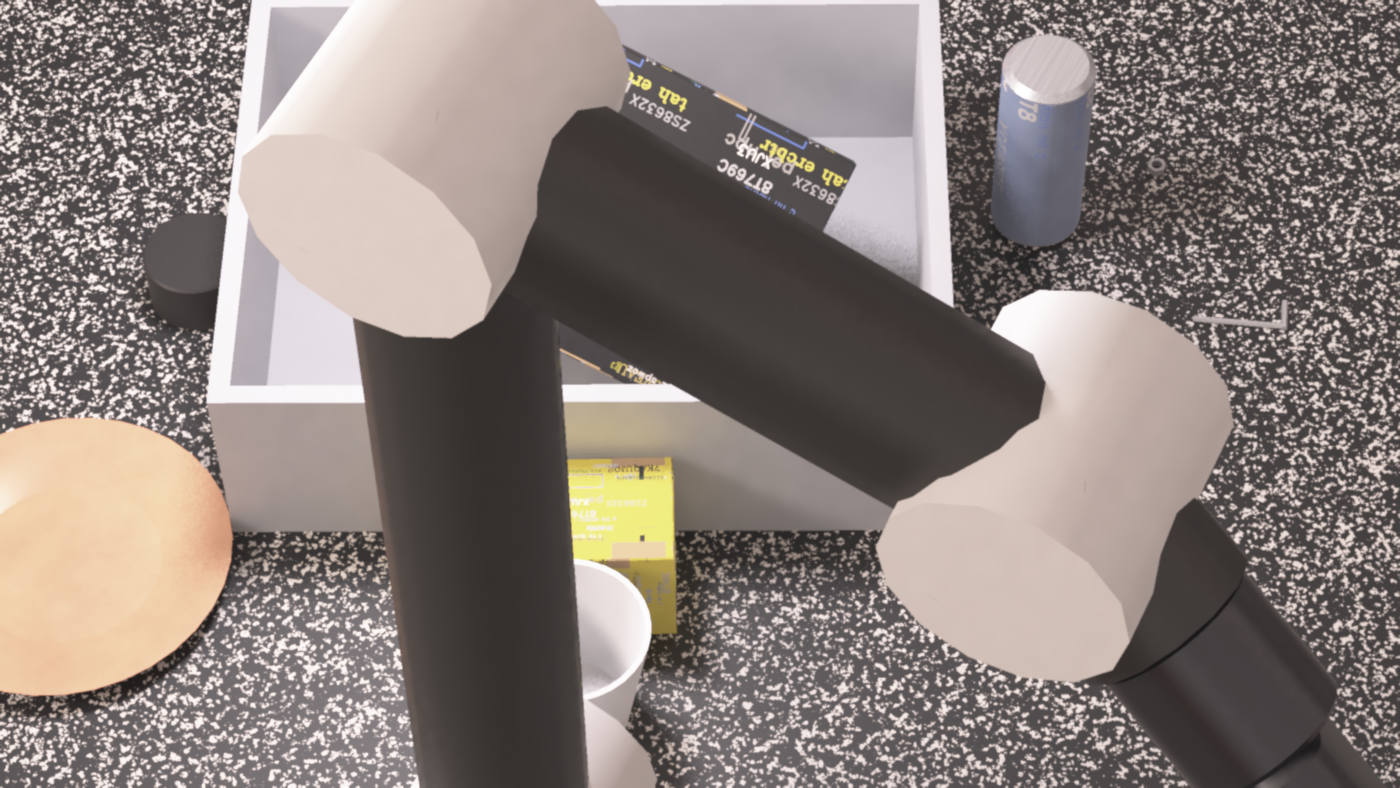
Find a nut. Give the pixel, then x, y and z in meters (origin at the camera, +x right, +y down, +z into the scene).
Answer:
(1156, 163), at (0.275, -0.139, 2.132)

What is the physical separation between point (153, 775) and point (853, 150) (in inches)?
22.83

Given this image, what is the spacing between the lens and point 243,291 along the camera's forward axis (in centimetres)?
194.4

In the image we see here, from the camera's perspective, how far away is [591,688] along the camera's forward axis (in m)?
1.909

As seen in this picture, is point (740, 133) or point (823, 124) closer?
point (740, 133)

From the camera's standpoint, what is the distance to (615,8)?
81.02 inches

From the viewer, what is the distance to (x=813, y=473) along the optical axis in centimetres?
193.2

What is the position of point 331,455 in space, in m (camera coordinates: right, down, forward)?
(-0.200, 0.033, 1.921)

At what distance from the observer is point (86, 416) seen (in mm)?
2030

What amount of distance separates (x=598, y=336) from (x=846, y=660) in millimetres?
631

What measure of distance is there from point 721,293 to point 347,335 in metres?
0.782

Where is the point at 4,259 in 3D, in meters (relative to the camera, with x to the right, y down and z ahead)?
(-0.413, -0.080, 2.101)

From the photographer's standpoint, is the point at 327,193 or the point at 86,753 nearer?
the point at 327,193

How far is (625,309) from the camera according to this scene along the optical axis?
1.308 m

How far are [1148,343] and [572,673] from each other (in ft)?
1.142

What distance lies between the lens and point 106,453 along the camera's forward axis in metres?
2.000

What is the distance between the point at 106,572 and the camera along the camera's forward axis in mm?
1959

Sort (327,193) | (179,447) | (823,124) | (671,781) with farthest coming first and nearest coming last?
(823,124) > (179,447) > (671,781) > (327,193)

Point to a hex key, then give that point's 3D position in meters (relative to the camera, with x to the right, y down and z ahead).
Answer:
[1248,322], at (0.319, -0.042, 2.057)
